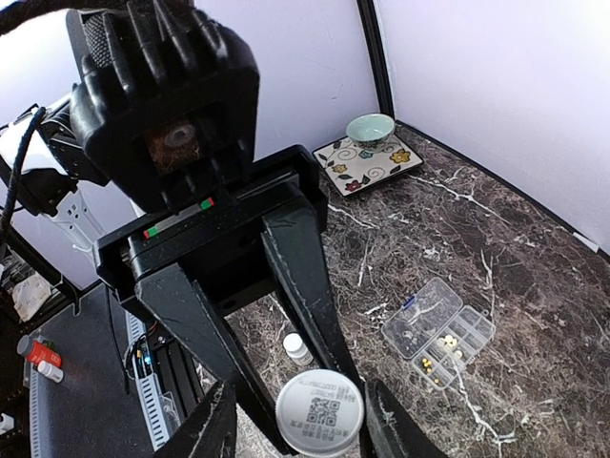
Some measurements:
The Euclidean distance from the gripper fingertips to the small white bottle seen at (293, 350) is 36.6 cm.
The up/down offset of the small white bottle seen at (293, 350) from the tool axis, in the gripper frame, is 25.5 cm down.
